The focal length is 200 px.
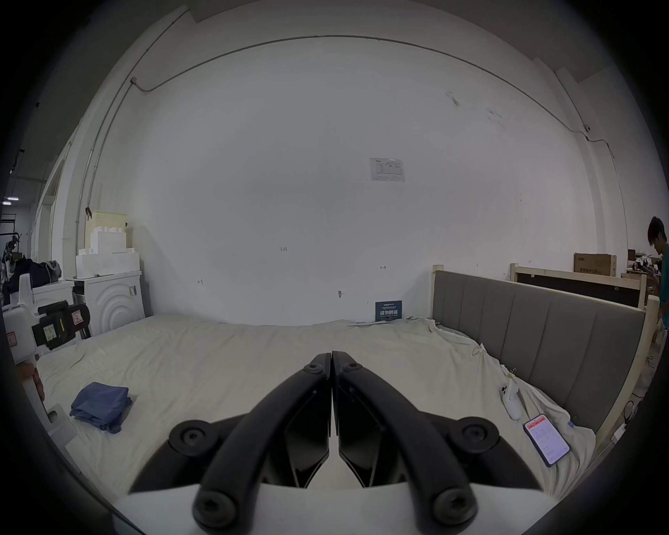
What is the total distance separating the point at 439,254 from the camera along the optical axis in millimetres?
1202

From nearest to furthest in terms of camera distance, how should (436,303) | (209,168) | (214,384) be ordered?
(214,384) → (436,303) → (209,168)

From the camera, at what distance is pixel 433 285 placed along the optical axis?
111.7 centimetres

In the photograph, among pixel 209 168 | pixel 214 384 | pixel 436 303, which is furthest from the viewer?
pixel 209 168

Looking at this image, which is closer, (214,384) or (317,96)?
(214,384)

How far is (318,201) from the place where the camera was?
1168 mm

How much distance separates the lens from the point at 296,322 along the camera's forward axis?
120.9cm

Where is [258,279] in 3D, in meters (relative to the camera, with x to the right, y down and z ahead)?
(-0.484, 0.070, 1.190)

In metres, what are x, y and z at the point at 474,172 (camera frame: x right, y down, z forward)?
(1.077, -0.734, 1.165)

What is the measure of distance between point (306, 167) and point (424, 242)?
2.950ft

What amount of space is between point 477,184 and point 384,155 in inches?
30.34

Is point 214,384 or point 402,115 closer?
point 214,384

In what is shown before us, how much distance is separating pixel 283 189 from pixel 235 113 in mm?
832

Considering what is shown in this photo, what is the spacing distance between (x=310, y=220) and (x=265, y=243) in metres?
0.32

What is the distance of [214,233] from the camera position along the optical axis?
1.17m

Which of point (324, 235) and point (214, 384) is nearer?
point (214, 384)

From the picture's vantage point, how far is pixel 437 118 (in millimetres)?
1131

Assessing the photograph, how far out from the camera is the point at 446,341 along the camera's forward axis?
2.355ft

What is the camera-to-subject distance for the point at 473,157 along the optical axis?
1.16 m

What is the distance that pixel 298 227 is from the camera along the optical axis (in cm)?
117.6

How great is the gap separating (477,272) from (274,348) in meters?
1.42

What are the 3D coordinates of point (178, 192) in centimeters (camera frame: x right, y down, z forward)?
(-119.4, -57.5, 113.2)

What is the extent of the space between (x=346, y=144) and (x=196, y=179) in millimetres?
1106
